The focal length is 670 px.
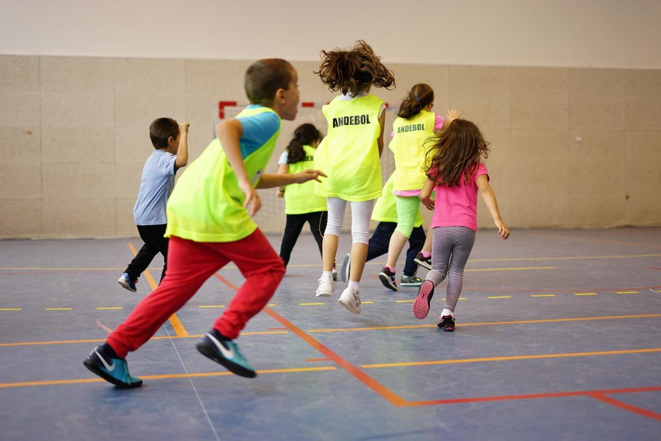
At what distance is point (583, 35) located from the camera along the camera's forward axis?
12.1 meters

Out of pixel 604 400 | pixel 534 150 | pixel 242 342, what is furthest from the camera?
pixel 534 150

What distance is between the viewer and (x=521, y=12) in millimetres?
11859

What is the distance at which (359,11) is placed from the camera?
11.2m

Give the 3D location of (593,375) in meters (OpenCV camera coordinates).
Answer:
(1.06, 0.63, 2.70)

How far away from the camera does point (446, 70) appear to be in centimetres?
1170

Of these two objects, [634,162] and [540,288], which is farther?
[634,162]

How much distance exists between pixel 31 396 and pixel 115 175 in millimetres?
8674

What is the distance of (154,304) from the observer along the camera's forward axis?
250 cm

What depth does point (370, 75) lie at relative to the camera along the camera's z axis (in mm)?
4039

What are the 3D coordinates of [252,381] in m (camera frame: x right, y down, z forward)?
(-0.31, 0.64, 2.64)

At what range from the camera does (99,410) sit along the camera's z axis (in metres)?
2.27

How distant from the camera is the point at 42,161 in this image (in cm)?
1043

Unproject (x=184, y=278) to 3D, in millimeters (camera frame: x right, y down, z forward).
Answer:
(-554, 220, 2527)

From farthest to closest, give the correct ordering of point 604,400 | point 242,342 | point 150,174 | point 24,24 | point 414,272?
point 24,24
point 414,272
point 150,174
point 242,342
point 604,400

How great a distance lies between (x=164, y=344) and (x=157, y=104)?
26.6ft

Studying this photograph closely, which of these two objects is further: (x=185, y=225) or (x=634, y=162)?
(x=634, y=162)

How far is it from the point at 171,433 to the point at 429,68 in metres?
10.4

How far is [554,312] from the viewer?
4141mm

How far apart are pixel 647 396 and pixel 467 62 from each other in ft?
33.0

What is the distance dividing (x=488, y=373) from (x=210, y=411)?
1154mm

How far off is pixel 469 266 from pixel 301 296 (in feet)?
7.47

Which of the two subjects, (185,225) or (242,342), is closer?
(185,225)
